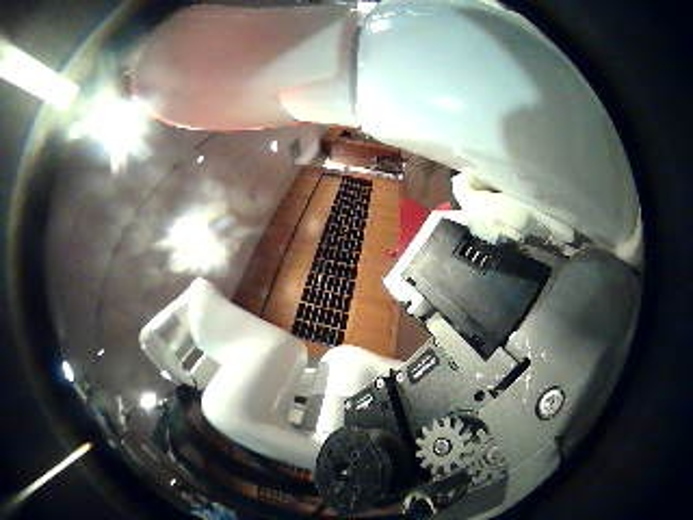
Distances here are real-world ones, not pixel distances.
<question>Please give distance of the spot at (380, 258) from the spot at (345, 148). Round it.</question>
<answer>roughly 378 centimeters</answer>
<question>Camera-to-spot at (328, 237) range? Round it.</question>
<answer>roughly 332 centimeters</answer>
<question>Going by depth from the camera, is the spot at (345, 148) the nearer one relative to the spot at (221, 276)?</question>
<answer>no</answer>
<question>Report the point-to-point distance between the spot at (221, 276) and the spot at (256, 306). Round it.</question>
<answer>roughly 82 centimeters</answer>
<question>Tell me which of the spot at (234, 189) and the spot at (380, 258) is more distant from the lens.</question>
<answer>the spot at (380, 258)</answer>
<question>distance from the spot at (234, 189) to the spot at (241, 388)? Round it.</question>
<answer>roughly 294 centimeters</answer>
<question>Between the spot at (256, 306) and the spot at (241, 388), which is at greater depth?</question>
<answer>the spot at (256, 306)</answer>
